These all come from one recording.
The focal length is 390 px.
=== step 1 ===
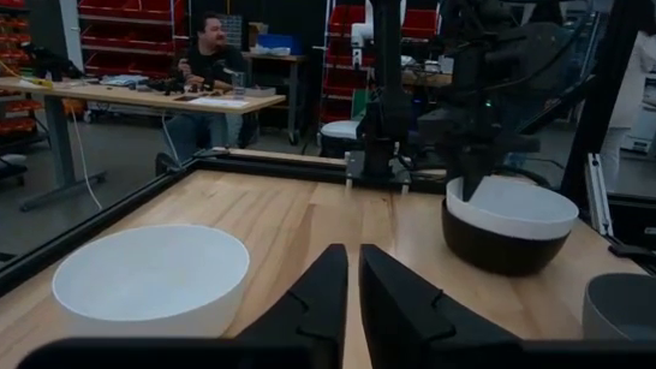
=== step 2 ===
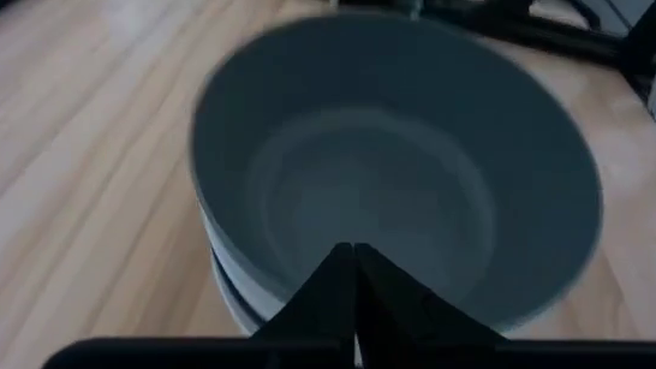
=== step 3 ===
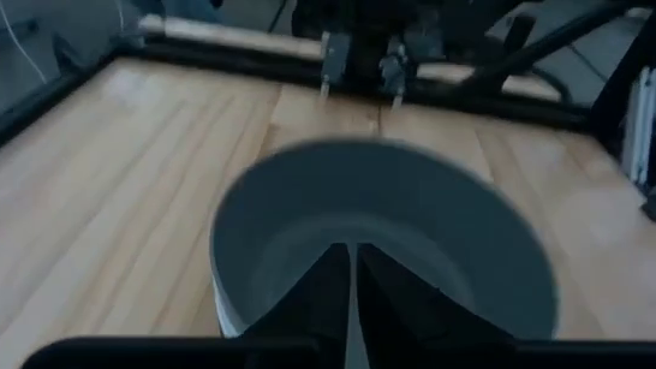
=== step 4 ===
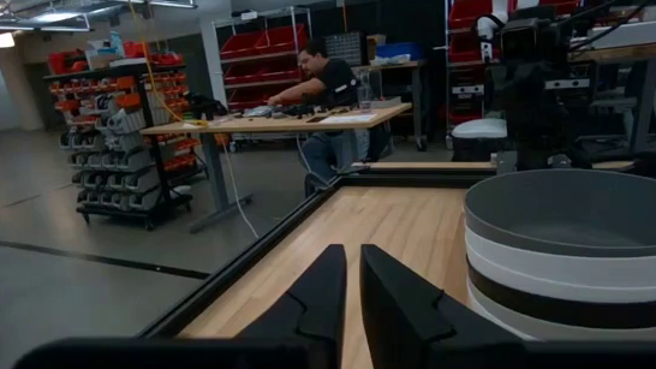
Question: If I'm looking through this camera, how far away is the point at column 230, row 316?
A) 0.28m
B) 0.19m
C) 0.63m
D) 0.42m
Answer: D

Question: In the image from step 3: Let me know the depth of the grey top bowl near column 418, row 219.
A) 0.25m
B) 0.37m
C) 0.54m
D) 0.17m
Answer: A

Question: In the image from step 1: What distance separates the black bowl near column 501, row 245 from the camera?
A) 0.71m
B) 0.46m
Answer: B

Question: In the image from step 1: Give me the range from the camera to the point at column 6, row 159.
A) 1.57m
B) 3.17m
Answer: B

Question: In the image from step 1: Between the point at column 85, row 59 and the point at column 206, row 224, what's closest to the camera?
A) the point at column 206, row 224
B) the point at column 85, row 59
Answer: A

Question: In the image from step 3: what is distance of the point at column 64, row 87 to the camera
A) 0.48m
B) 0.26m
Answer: A

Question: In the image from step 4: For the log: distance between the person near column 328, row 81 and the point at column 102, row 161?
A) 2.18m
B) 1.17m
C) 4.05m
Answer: A

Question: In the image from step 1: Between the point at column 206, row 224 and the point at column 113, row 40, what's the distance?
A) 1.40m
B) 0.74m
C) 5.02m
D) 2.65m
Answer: C

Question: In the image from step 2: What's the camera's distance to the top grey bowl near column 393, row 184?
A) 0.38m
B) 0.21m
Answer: B

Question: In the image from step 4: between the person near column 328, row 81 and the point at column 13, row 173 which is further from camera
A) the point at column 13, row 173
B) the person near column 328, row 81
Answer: A

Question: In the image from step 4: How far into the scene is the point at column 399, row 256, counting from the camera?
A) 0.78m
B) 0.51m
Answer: B

